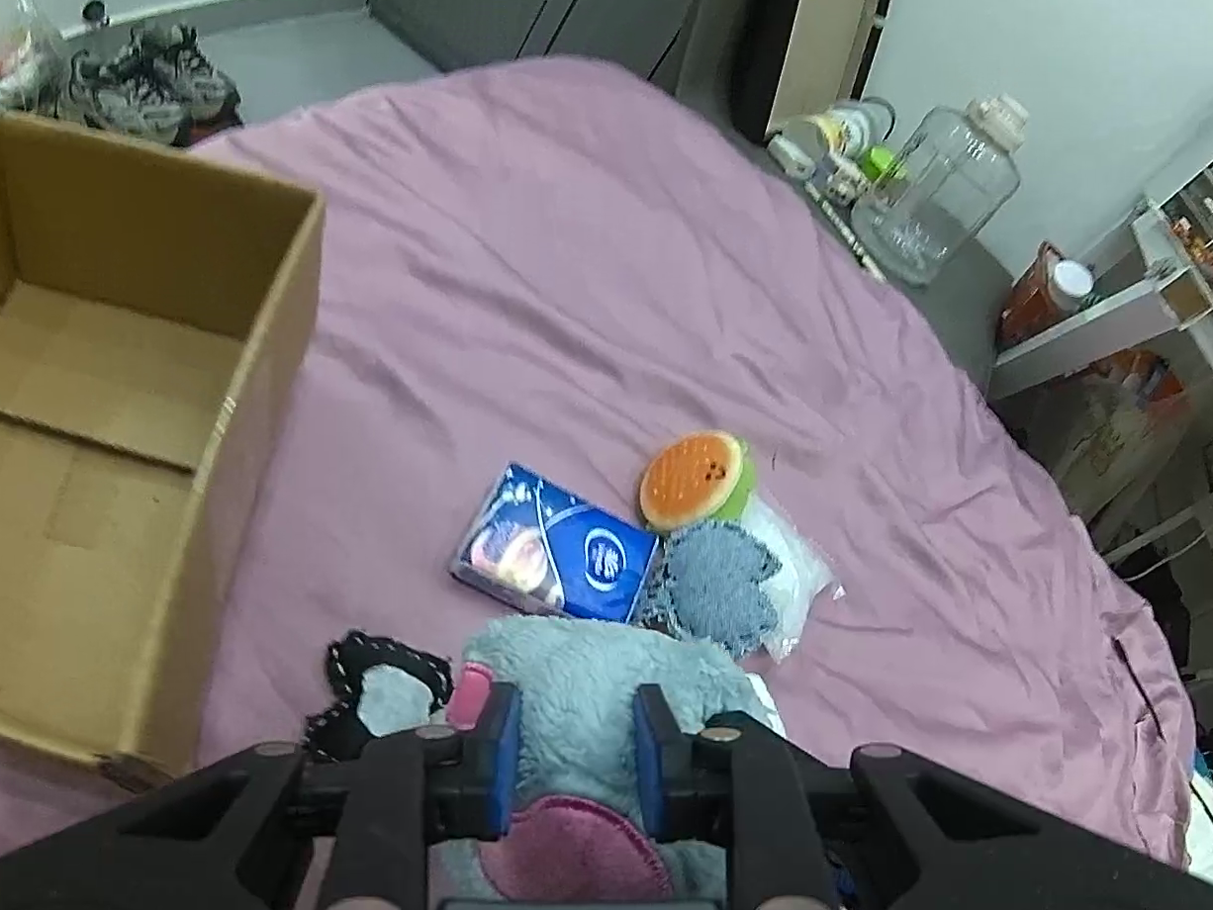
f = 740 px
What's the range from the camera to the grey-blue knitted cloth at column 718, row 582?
29.3 centimetres
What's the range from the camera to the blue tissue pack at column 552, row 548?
28.3 centimetres
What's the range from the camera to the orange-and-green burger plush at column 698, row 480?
32.4 centimetres
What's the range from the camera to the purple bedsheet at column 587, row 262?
39.7 centimetres
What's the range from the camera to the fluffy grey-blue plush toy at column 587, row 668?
15.0 centimetres
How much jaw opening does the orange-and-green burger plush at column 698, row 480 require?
5.5 centimetres
